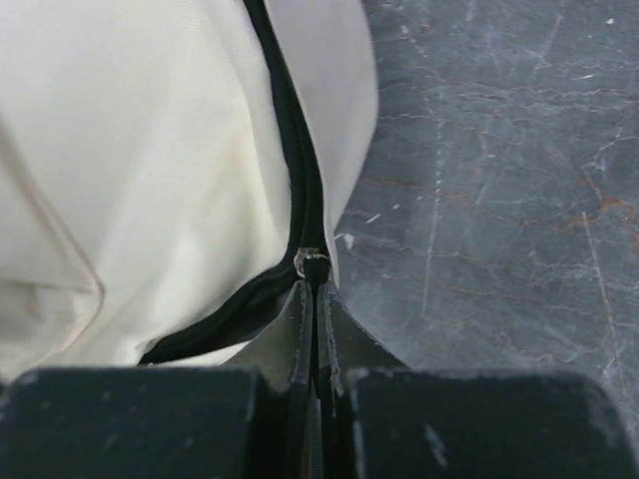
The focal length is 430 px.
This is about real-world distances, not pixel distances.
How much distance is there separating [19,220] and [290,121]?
127mm

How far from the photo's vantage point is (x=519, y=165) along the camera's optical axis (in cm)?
21.5

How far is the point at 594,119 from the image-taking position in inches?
8.19

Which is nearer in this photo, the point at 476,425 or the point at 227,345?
the point at 476,425

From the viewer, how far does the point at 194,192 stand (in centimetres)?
18.5

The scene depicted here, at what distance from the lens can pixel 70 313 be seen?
192 millimetres

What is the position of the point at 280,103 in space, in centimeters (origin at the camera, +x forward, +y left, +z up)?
(18.3, 1.7, 5.8)

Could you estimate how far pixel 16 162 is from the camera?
0.192m

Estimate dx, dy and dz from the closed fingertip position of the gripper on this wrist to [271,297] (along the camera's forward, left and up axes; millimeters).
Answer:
(29, 19, -7)

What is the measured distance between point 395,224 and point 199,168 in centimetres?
10.3

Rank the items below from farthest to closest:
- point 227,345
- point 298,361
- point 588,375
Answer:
point 588,375
point 227,345
point 298,361

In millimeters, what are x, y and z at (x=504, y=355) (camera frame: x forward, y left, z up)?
(218, -94, -59)

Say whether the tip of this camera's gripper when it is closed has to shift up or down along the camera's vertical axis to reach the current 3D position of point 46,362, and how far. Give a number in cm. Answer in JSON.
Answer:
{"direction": "down", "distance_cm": 3.9}

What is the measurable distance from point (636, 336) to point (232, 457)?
241 millimetres

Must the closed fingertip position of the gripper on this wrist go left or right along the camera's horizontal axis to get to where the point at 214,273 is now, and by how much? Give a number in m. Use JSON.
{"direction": "left", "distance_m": 0.044}

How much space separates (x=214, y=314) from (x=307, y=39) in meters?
0.129

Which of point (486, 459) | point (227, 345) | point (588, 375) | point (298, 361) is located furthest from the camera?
point (588, 375)

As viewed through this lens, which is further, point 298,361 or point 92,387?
point 298,361

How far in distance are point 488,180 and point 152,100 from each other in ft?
0.540

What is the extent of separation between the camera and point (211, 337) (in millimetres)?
183

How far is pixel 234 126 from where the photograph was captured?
0.184m

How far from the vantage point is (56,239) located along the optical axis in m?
0.192

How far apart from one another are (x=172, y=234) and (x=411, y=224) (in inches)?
4.65

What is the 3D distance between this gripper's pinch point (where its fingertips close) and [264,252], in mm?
42

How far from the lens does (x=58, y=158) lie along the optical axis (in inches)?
7.57

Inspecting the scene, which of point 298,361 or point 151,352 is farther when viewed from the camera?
point 151,352

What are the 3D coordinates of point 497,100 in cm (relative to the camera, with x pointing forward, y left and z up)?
(21.6, -9.0, 7.0)
